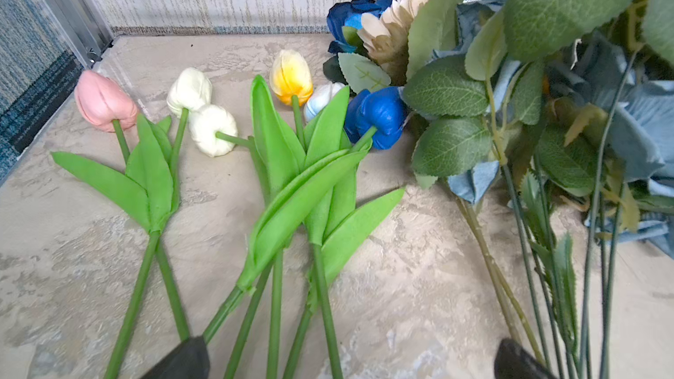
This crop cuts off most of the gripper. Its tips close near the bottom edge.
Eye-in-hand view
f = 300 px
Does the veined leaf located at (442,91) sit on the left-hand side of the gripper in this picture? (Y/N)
N
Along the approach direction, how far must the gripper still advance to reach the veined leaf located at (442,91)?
10.4 cm
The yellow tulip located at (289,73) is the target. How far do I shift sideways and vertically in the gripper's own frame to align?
Left: 4.2 cm; up: 5.7 cm
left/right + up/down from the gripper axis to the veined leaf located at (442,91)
Right: 5.4 cm; up: 5.8 cm
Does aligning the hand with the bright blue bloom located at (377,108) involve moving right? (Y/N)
Y
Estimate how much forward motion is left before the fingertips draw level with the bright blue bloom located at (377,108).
13.2 cm
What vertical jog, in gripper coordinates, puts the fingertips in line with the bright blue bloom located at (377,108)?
Up: 4.3 cm
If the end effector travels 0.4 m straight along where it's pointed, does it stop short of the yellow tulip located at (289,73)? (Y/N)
N
